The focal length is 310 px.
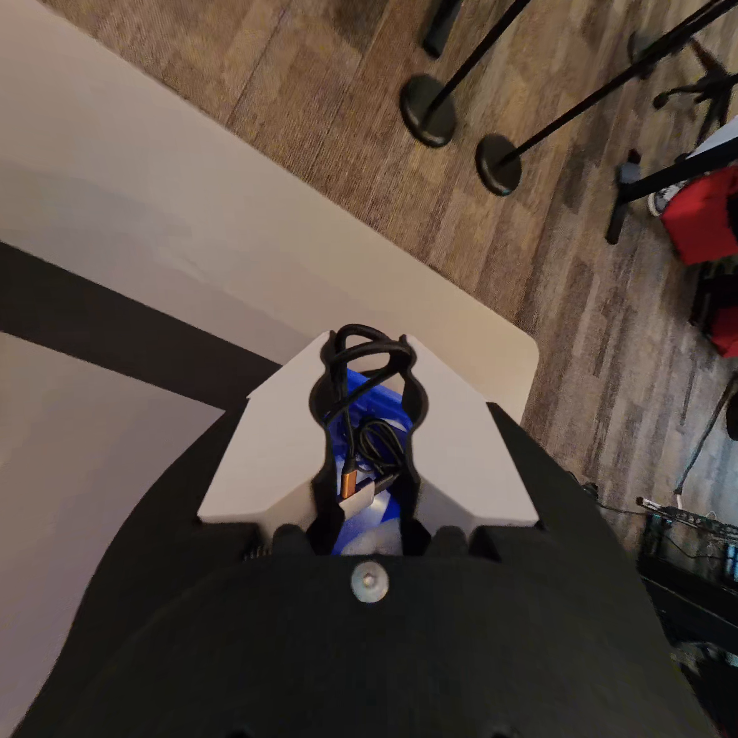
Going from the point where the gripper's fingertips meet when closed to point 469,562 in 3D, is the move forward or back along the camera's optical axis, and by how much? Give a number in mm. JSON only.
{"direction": "back", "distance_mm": 100}

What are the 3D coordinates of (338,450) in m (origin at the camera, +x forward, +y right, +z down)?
(0.266, -0.026, 0.070)

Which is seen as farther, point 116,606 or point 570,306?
point 570,306

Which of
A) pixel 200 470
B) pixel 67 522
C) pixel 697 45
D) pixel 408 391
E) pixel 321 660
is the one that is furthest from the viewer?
pixel 697 45

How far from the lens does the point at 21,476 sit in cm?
18.6

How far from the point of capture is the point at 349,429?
185 mm

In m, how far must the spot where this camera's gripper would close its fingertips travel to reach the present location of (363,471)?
0.155

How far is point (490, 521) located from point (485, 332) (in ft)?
0.995

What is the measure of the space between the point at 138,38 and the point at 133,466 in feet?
3.844

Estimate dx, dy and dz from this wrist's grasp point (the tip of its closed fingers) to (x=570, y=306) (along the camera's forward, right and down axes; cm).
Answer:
(138.7, 100.2, -29.4)

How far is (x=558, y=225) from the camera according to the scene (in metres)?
1.491

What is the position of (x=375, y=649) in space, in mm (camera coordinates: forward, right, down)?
(43, 1, 39)

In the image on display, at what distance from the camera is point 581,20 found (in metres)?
1.532

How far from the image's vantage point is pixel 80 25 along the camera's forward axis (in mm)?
750

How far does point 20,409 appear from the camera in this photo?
185mm

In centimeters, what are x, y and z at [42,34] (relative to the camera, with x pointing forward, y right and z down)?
(18.6, -19.6, -20.1)

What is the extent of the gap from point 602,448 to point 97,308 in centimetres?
211.4

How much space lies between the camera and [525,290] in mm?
1405

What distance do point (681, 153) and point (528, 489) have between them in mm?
3072

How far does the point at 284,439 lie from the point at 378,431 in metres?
0.187

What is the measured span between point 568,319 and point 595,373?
0.357 m

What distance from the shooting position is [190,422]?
222 mm

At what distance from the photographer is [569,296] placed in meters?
1.538

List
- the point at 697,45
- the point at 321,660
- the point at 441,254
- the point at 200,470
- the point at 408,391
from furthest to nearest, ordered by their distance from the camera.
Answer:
the point at 697,45
the point at 441,254
the point at 408,391
the point at 200,470
the point at 321,660

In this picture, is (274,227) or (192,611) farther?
(274,227)

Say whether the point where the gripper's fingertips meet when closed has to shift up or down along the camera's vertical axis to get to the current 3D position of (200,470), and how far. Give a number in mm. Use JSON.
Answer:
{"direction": "down", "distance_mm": 38}

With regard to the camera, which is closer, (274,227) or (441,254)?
(274,227)
